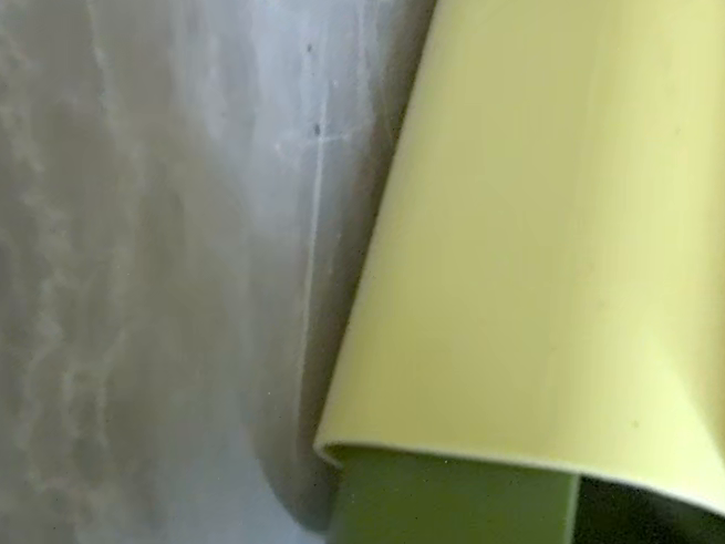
Of pixel (218,382) and the bottom drawer located at (459,530), the camera is farther from pixel (218,382).
The bottom drawer located at (459,530) lies at a distance from pixel (493,278) of about 3.2 centimeters.
From the lens, pixel (458,42) is about 13.4 centimeters away.
